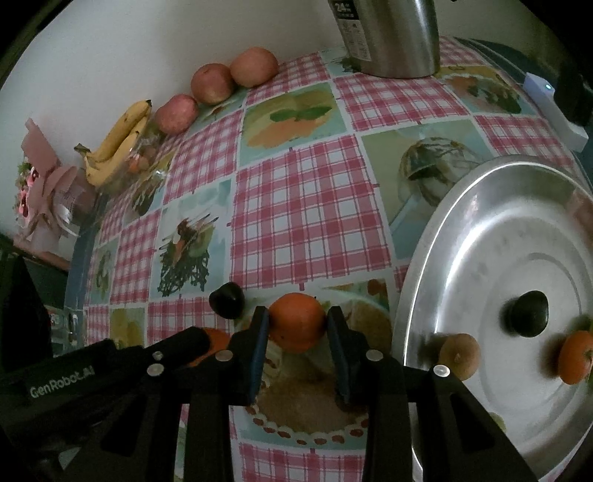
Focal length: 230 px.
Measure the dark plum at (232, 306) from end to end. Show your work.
Actual span: about 2.7 cm
Edges: (219, 287), (240, 318)
Apparent span = sqrt((240 - 219)^2 + (318 - 287)^2) = 37 px
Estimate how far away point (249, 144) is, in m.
0.224
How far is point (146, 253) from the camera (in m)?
0.242
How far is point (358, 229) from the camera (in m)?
0.151
